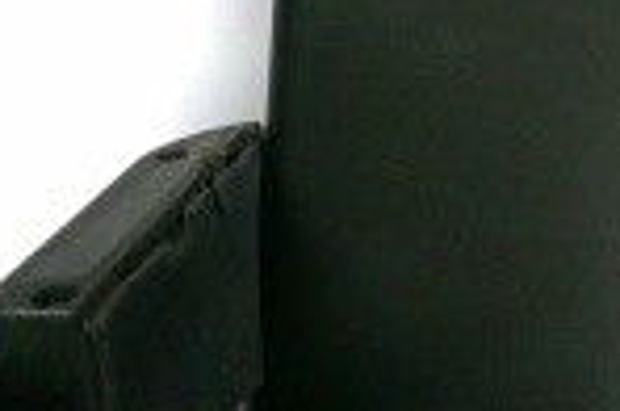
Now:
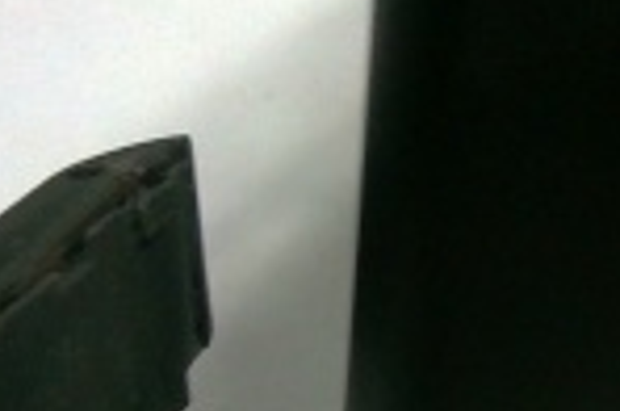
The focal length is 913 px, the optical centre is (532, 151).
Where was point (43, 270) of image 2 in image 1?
on the gripper
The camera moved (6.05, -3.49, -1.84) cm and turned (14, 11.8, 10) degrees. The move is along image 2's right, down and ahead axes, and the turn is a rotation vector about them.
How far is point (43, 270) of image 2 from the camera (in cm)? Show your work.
Match in image 1: it moves with the camera, so can't triangulate
Depth by eye ≈ 6.6 cm
